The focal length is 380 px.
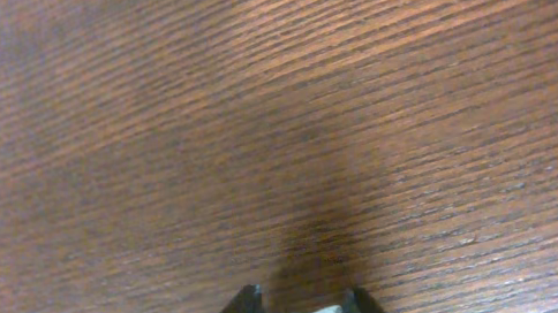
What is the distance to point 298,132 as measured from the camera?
108mm

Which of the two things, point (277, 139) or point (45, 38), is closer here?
point (277, 139)

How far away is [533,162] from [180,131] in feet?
0.325

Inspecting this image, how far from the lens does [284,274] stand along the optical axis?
105 mm

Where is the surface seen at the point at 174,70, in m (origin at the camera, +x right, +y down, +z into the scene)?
(-0.032, -0.026, 0.118)

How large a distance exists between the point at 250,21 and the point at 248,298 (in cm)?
7.9

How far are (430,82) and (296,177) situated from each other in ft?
0.149

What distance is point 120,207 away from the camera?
117mm

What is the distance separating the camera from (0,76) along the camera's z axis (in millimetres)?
131

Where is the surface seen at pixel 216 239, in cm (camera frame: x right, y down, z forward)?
(-1.8, 2.4, 11.0)

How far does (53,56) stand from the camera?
0.419 feet

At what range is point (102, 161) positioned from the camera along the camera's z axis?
0.120 meters

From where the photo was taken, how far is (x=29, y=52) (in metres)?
0.130

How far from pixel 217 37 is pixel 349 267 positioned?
78 mm

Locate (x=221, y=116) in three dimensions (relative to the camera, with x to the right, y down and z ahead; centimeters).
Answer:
(-1.7, -1.2, 11.3)

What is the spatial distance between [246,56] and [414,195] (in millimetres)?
63

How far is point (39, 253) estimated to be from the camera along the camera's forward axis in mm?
122

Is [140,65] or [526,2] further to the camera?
[140,65]

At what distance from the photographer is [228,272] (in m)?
0.108

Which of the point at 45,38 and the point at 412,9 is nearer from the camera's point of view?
the point at 412,9

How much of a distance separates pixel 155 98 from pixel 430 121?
0.082 m
